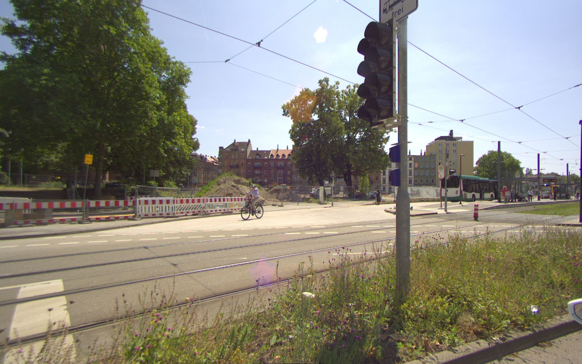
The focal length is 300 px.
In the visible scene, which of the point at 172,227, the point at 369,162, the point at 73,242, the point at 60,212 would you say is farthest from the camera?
the point at 369,162

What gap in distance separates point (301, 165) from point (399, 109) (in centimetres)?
4925

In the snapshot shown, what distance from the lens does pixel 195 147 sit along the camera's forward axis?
4302 cm

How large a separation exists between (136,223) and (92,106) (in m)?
16.8

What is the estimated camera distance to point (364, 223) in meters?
12.9

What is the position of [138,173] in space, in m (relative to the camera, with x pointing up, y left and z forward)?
(1.36, 21.43, 41.31)

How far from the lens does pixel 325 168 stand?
51655mm

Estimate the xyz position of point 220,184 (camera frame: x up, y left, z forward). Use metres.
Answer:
(-0.07, 9.50, 39.12)

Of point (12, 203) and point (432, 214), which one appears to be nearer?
point (12, 203)

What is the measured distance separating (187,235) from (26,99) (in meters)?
21.3

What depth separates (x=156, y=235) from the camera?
991 centimetres

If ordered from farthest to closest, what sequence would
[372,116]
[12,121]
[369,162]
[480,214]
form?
1. [369,162]
2. [12,121]
3. [480,214]
4. [372,116]

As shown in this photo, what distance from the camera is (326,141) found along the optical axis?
48.7 meters

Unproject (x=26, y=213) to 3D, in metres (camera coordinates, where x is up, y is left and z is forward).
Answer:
(-1.36, 12.87, 14.39)

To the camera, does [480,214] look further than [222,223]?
Yes

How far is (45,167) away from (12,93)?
49332mm

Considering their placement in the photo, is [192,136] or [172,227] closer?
[172,227]

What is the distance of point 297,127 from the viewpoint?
56786 millimetres

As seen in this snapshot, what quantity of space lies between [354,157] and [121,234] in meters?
43.5

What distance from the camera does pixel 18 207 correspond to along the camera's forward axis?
12.7 meters

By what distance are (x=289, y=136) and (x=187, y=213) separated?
3987 cm

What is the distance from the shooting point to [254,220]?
14284 millimetres

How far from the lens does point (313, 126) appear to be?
172ft
